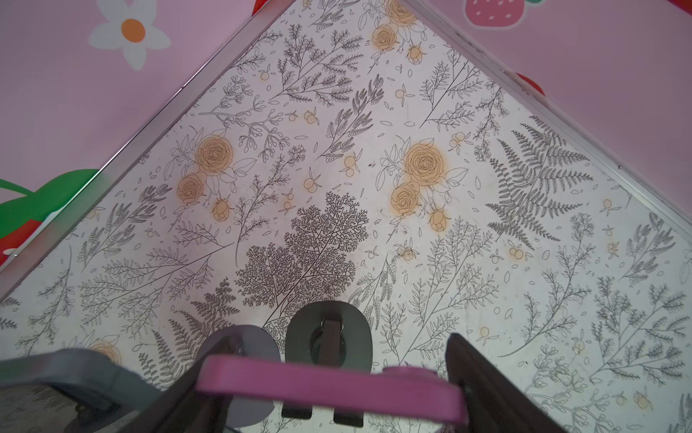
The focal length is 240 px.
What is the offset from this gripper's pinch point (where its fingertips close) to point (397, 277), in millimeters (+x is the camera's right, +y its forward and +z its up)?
(56, 145, -11)

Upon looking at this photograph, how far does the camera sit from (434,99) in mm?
263

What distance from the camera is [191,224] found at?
246 mm

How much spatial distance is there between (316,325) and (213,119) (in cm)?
22.7

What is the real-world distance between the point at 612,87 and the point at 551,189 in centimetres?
11.7

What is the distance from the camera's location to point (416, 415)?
56mm

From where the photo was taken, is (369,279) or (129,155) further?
(129,155)

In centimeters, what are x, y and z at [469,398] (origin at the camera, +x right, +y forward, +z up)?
(4.0, 7.6, -5.6)

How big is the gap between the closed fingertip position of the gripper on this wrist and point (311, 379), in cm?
4.0

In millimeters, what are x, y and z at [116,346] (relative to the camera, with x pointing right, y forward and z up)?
(-216, 232, -122)

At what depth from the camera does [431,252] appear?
242 millimetres

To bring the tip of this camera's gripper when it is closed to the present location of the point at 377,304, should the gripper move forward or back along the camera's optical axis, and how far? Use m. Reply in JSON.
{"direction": "forward", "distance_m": 0.142}

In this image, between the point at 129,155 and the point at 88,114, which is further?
the point at 129,155

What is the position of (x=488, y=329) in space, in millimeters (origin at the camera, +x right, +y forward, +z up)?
(141, 232, -107)

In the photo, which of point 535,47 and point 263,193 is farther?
point 535,47

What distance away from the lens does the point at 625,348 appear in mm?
229

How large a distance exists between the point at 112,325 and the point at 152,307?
1.59 inches

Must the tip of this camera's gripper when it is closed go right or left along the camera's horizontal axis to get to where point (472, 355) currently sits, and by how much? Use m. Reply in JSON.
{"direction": "right", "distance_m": 0.043}

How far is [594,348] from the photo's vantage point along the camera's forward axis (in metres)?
0.230

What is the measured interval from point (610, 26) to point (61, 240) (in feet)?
1.834

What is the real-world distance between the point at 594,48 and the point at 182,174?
16.89 inches

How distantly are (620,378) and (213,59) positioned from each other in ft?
1.697

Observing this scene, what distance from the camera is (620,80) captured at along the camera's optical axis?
24.1 cm

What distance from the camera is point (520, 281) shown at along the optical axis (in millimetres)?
238

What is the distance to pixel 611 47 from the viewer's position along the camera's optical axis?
22.8cm
